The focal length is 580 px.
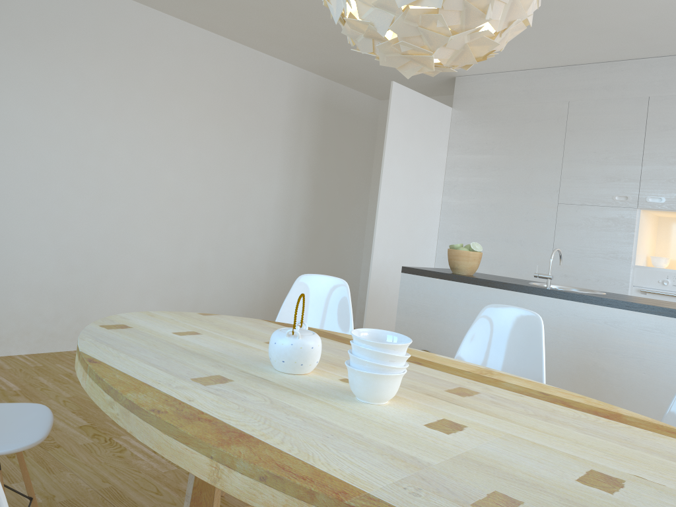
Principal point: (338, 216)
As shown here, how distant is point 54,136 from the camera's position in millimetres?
4151

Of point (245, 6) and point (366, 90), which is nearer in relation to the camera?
point (245, 6)

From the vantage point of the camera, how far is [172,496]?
232cm

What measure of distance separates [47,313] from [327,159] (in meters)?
3.17

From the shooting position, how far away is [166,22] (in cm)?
474

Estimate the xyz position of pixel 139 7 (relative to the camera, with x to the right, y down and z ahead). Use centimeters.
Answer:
(-155, -163, 456)

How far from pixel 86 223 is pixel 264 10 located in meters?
2.08

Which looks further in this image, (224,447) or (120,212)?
(120,212)

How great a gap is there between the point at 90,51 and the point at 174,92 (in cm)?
75

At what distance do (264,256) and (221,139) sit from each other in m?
1.23

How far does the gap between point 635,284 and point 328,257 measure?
3.10 m

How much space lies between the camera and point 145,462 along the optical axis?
2599 mm

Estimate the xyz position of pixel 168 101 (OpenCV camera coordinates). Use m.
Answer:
(-1.39, -0.94, 4.81)

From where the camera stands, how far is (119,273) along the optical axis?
15.1 ft

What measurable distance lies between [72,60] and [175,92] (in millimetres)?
855

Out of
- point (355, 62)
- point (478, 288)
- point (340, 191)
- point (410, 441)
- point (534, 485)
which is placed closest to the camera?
point (534, 485)

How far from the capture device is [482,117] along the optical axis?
534 cm

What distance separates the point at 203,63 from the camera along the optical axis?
5034 mm

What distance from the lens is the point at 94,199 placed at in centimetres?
440

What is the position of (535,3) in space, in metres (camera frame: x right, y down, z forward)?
(0.54, -0.59, 1.61)

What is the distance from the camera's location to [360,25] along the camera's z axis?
5.02ft

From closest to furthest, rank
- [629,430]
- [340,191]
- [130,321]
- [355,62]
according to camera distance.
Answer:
[629,430], [130,321], [355,62], [340,191]

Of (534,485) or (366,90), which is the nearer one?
(534,485)
